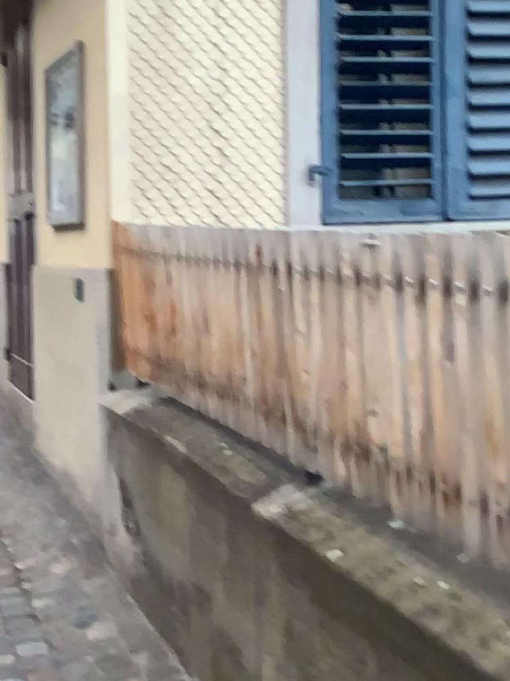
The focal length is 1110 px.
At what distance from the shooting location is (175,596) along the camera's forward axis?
10.7 ft

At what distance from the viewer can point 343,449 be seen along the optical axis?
236 cm

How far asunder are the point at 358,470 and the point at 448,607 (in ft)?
1.52

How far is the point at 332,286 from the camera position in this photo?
2346mm

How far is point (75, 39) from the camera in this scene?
4.33 metres

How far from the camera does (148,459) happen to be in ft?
11.2

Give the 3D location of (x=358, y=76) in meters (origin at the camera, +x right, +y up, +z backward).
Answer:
(0.40, 1.02, -4.30)

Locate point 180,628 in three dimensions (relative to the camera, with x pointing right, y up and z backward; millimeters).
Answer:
(-214, -813, -3220)

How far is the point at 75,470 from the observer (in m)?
4.59

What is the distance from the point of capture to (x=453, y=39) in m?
4.39

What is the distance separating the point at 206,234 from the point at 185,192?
3.78ft

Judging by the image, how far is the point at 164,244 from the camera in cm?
316

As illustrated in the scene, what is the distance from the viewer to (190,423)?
10.7 feet

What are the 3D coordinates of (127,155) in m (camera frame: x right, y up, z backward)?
(-0.46, 0.68, -4.01)
